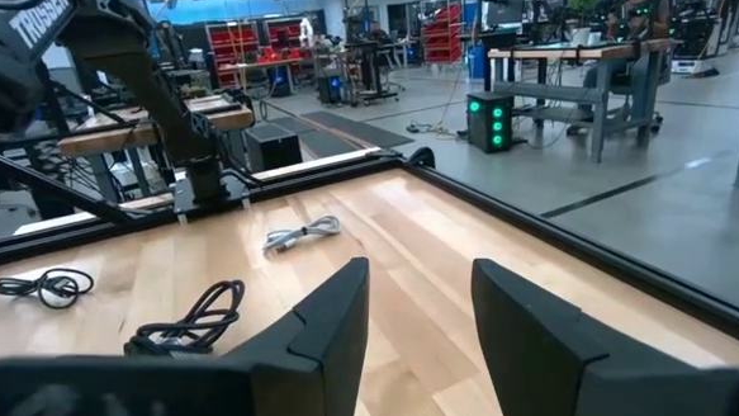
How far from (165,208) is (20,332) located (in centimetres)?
29.5

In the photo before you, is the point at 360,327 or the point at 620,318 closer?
the point at 360,327

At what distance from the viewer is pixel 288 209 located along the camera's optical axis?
69.4 centimetres

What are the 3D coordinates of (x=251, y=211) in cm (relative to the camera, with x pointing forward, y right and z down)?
(70.8, -20.4, 0.6)

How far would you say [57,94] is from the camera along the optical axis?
5.528 feet

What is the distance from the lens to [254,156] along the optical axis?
253.1 centimetres

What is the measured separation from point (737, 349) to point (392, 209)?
0.434 m

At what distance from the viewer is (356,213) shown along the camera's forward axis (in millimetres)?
641

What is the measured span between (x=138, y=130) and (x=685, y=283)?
1959 millimetres

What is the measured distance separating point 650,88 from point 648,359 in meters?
3.942

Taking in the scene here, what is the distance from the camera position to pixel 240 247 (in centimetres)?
58.2

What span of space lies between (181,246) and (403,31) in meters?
5.677

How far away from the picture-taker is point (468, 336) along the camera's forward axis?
0.347 m

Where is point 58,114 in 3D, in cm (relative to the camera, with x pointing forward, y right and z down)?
(171.7, -130.6, -39.1)

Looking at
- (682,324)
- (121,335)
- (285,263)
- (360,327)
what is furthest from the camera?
(285,263)

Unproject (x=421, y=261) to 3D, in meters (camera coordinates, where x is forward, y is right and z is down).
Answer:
(0.481, 0.062, 0.064)

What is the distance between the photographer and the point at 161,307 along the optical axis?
463 mm

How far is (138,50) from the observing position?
45.4cm

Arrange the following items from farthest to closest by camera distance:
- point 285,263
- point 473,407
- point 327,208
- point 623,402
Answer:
point 327,208 > point 285,263 > point 473,407 > point 623,402

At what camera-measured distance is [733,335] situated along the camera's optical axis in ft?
1.010

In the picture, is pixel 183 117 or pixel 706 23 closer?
pixel 183 117

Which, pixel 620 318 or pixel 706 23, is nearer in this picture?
pixel 620 318

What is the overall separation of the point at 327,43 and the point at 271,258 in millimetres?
5379
